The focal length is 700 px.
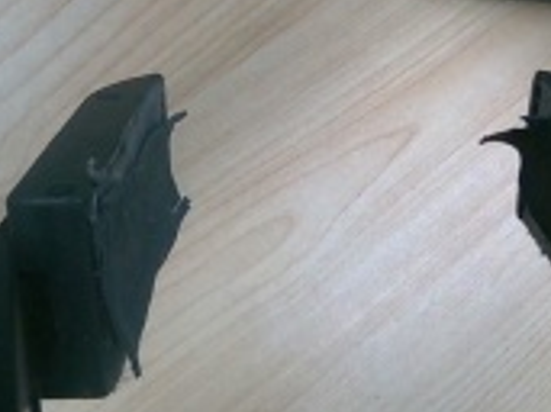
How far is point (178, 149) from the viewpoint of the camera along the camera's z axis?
20.6 centimetres

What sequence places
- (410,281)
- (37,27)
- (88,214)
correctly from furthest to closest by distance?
(410,281) → (37,27) → (88,214)

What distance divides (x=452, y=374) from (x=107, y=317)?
16.2 centimetres

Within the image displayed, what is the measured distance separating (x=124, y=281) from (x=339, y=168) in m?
0.135

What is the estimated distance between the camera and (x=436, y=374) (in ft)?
0.722

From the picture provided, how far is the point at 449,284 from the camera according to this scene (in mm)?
221

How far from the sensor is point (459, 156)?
0.223m

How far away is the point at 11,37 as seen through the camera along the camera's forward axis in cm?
19.7

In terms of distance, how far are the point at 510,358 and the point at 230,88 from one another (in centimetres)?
12.3

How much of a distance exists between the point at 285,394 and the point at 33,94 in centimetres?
11.3

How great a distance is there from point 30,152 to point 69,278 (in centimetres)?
13.0

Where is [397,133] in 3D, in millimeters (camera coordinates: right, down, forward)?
(39, -23, 219)

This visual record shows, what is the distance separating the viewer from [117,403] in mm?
202

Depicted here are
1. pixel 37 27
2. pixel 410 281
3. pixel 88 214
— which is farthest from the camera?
pixel 410 281

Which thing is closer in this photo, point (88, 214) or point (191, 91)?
point (88, 214)

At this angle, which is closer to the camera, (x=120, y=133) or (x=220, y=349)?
(x=120, y=133)

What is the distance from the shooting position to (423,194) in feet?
0.722

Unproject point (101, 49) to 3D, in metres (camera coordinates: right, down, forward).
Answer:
(-0.051, -0.046, 0.202)

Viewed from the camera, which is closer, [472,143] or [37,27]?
[37,27]

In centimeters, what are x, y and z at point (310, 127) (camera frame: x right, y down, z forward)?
(1.1, -2.4, 21.3)

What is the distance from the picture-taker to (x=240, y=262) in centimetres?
20.9

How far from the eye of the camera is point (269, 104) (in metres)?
0.211

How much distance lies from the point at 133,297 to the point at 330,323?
13.0 cm
